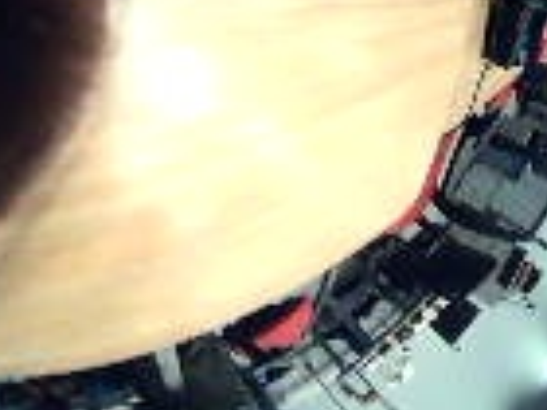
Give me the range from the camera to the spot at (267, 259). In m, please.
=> 0.231 m
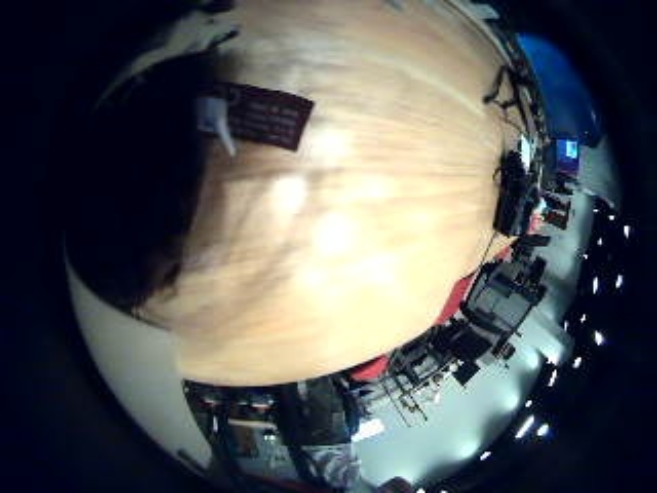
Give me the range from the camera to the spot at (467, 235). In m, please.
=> 0.155 m
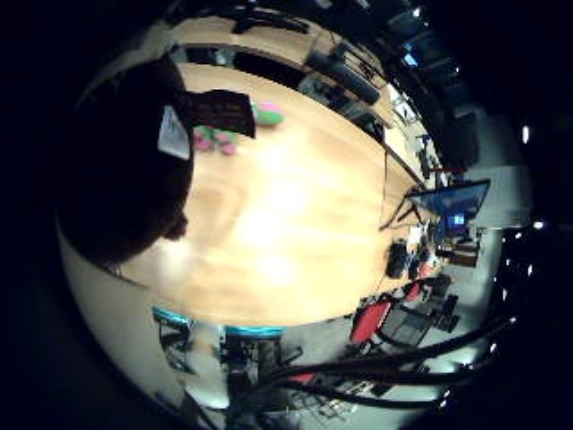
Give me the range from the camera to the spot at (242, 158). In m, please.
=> 0.312 m
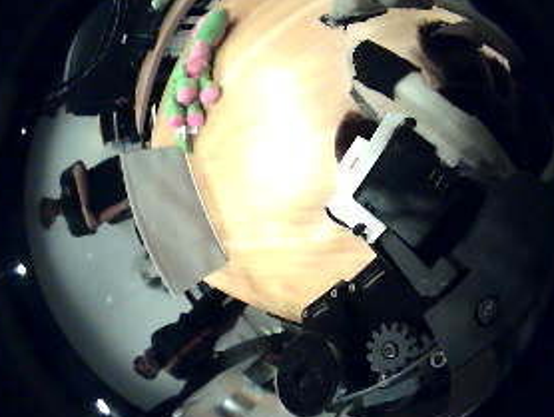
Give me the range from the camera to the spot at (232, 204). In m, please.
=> 0.278 m
